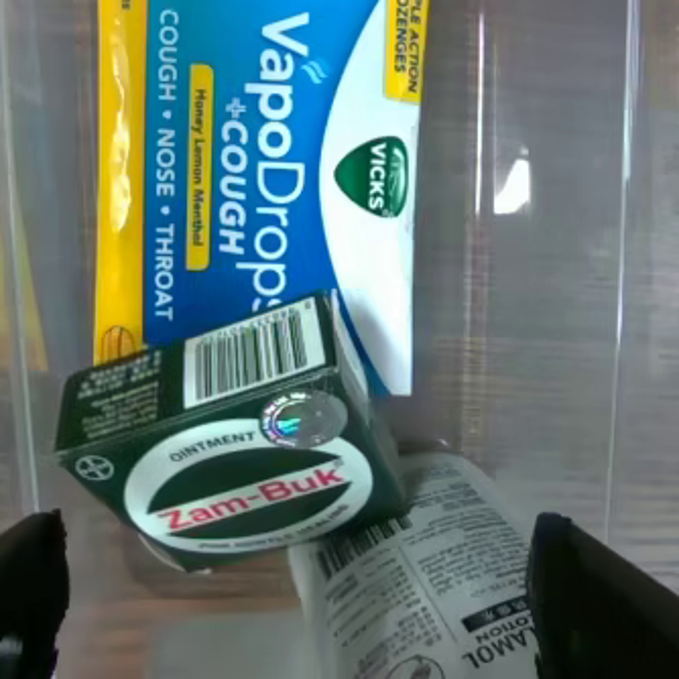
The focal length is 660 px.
Q: How big is the gap between the gripper tips and the green Zam-Buk box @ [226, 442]?
A: 0.038 m
